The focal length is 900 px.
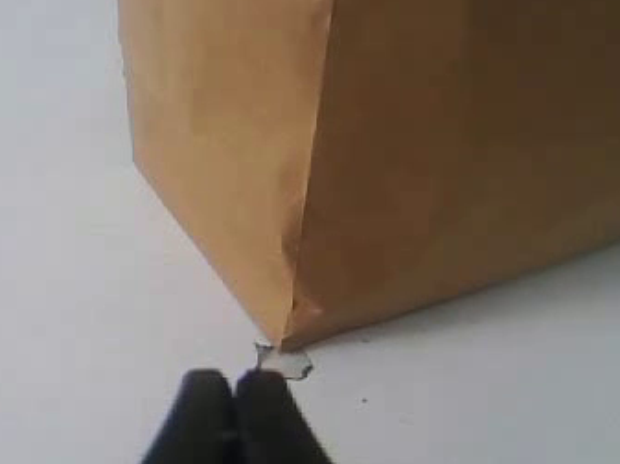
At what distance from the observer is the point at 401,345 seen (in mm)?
325

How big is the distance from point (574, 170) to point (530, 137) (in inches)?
1.21

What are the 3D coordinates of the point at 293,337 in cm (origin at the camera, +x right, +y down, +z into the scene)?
(-0.6, 3.6, 31.3)

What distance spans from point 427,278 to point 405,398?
44mm

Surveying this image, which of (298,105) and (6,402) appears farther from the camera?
(6,402)

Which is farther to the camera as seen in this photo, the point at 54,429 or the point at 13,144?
the point at 13,144

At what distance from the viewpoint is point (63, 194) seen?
1.295 feet

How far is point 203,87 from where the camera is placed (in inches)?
11.81

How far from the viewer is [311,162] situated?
273mm

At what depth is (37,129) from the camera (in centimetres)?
43.8

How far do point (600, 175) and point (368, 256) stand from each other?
0.297ft

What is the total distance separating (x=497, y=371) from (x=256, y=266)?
0.290 ft

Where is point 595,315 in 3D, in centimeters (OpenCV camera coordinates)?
(10.1, 2.9, 33.8)

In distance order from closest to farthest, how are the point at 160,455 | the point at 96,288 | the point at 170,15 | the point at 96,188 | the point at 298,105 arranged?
1. the point at 160,455
2. the point at 298,105
3. the point at 170,15
4. the point at 96,288
5. the point at 96,188

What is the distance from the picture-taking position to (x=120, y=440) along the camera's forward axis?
28.9 cm

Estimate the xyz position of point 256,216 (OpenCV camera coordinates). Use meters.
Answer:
(-0.018, -0.005, 0.306)

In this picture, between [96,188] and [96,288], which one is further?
[96,188]

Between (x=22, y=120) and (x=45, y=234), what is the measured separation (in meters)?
0.099

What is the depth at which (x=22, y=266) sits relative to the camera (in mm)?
355

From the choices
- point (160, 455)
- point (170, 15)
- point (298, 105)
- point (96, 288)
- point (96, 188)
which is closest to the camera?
point (160, 455)

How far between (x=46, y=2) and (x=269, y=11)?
349 mm

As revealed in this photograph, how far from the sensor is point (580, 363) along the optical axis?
0.320 metres

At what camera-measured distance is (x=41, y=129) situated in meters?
0.438
